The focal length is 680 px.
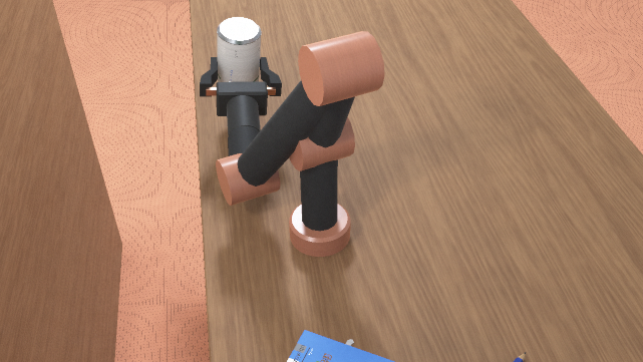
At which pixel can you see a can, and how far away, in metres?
(238, 50), 1.014 metres

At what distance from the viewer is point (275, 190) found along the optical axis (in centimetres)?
91.1

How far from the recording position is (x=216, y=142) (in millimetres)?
1100

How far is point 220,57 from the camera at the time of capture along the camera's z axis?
1.041m

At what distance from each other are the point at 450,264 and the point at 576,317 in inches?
6.47

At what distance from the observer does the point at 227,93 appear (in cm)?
98.3

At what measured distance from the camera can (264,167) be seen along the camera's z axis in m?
0.844

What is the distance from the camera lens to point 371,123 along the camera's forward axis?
113.4cm

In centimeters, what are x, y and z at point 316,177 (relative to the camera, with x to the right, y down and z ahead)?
(-0.6, -0.4, 83.8)

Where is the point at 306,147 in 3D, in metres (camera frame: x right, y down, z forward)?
(-0.017, -0.038, 0.790)

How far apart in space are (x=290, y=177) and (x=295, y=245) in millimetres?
150

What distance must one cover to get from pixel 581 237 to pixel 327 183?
1.194 feet

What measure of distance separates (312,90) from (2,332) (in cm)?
67.8

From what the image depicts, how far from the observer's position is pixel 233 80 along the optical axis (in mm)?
1058

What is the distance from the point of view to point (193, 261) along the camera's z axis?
2.116m
